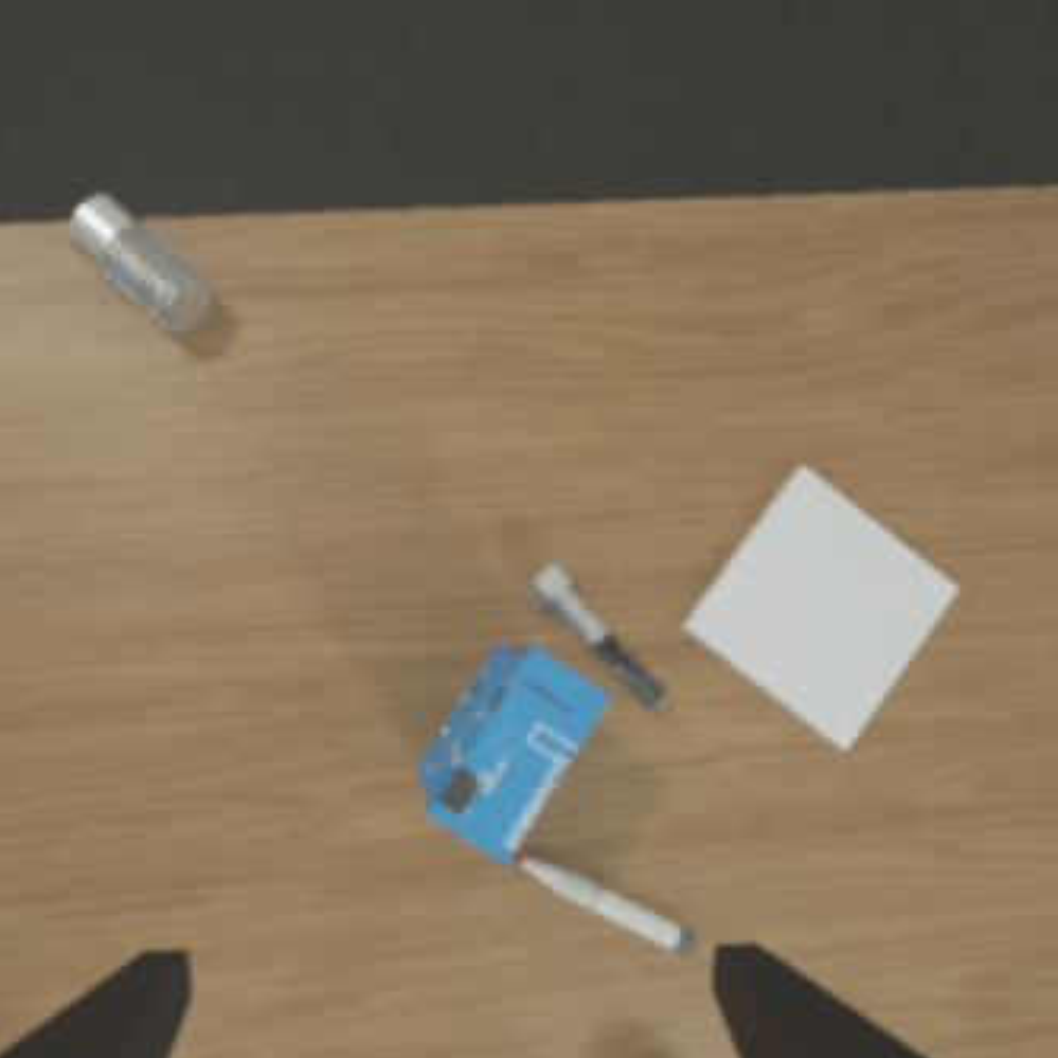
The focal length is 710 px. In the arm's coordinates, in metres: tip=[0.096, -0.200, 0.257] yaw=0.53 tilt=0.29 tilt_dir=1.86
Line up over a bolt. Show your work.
Bolt: pixel (592, 633)
Spot straight below the gripper: (413, 735)
Gap right in the image ≈ 0.073 m
Gap up in the image ≈ 0.042 m
Image right, in the arm's axes = (cos(yaw), sin(yaw)) = (cos(0.53), sin(0.53)) = (0.863, 0.506)
Image up, in the arm's axes = (-sin(yaw), cos(yaw)) = (-0.506, 0.863)
Move = gap right × image right + gap up × image up = 0.073 × (0.863, 0.506) + 0.042 × (-0.506, 0.863) = (0.042, 0.073) m
Target = tip + move = (0.096, -0.200) + (0.042, 0.073) = (0.138, -0.127) m
Distance to move = √(0.042² + 0.073²) = 0.084 m
Lined up before the move (within 0.02 m)? 0.084 ≥ 0.02, so no
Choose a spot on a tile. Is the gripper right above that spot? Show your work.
Tile: pixel (821, 608)
Spot straight below the gripper: (413, 735)
Gap right in the image ≈ 0.177 m
Gap up in the image ≈ 0.053 m
Image right, in the arm's axes = (cos(yaw), sin(yaw)) = (cos(0.53), sin(0.53)) = (0.863, 0.506)
Image up, in the arm's axes = (-sin(yaw), cos(yaw)) = (-0.506, 0.863)
Move = gap right × image right + gap up × image up = 0.177 × (0.863, 0.506) + 0.053 × (-0.506, 0.863) = (0.126, 0.135) m
Target = tip + move = (0.096, -0.200) + (0.126, 0.135) = (0.222, -0.065) m
Distance to move = √(0.126² + 0.135²) = 0.185 m
Lined up (within 0.02 m)? 0.185 ≥ 0.02, so no
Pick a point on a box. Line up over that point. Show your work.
Box: pixel (506, 745)
Spot straight below the gripper: (413, 735)
Gap right in the image ≈ 0.026 m
Gap up in the image ≈ 0.008 m
Image right, in the arm's axes = (cos(yaw), sin(yaw)) = (cos(0.53), sin(0.53)) = (0.863, 0.506)
Image up, in the arm's axes = (-sin(yaw), cos(yaw)) = (-0.506, 0.863)
Move = gap right × image right + gap up × image up = 0.026 × (0.863, 0.506) + 0.008 × (-0.506, 0.863) = (0.018, 0.020) m
Target = tip + move = (0.096, -0.200) + (0.018, 0.020) = (0.114, -0.180) m
Distance to move = √(0.018² + 0.020²) = 0.027 m
Lined up before the move (within 0.02 m)? 0.027 ≥ 0.02, so no
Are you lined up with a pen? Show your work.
Pen: pixel (614, 907)
Spot straight below the gripper: (413, 735)
Gap right in the image ≈ 0.082 m
Gap up in the image ≈ -0.071 m
Image right, in the arm's axes = (cos(yaw), sin(yaw)) = (cos(0.53), sin(0.53)) = (0.863, 0.506)
Image up, in the arm's axes = (-sin(yaw), cos(yaw)) = (-0.506, 0.863)
Move = gap right × image right + gap up × image up = 0.082 × (0.863, 0.506) + (-0.071) × (-0.506, 0.863) = (0.107, -0.020) m
Target = tip + move = (0.096, -0.200) + (0.107, -0.020) = (0.203, -0.220) m
Distance to move = √(0.107² + (-0.020)²) = 0.109 m
Lined up (within 0.02 m)? 0.109 ≥ 0.02, so no
